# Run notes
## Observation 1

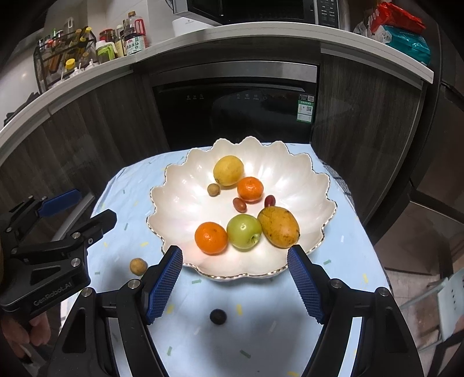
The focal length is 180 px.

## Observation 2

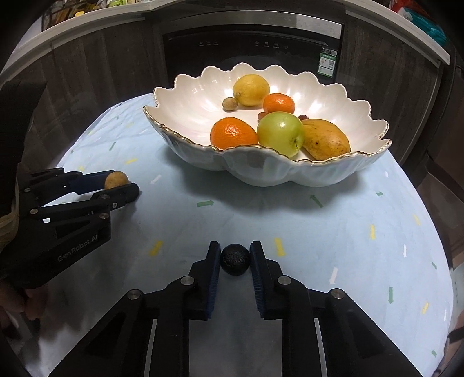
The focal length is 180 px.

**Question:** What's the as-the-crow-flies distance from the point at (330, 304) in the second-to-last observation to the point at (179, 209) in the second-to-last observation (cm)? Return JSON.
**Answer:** {"value_cm": 27.4}

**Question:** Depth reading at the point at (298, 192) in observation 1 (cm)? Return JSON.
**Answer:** {"value_cm": 30.0}

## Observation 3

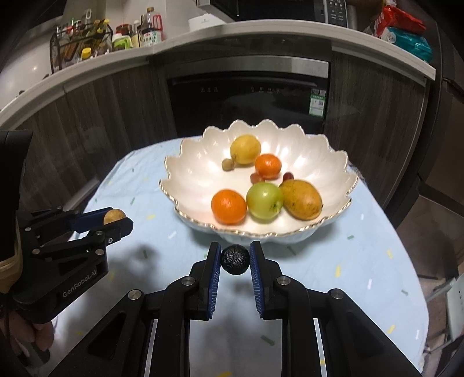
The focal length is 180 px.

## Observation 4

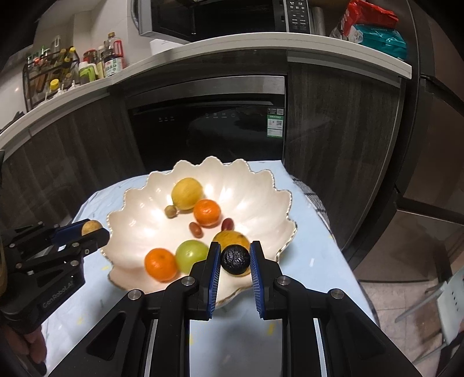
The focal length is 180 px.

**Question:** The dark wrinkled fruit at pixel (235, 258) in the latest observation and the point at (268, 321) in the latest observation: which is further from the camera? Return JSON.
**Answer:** {"value": "point at (268, 321) in the latest observation"}

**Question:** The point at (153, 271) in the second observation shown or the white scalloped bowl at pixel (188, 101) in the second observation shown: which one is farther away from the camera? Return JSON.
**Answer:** {"value": "white scalloped bowl at pixel (188, 101) in the second observation shown"}

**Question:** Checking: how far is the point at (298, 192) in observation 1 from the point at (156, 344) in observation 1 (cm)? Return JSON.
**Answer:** {"value_cm": 32.7}

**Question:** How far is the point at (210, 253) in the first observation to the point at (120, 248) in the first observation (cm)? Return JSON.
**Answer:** {"value_cm": 17.2}

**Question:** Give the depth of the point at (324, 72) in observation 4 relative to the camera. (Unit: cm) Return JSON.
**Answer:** {"value_cm": 30.1}

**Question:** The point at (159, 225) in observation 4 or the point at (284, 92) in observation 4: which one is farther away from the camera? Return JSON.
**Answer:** {"value": "point at (284, 92) in observation 4"}

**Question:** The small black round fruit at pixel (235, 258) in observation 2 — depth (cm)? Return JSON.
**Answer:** {"value_cm": 11.2}

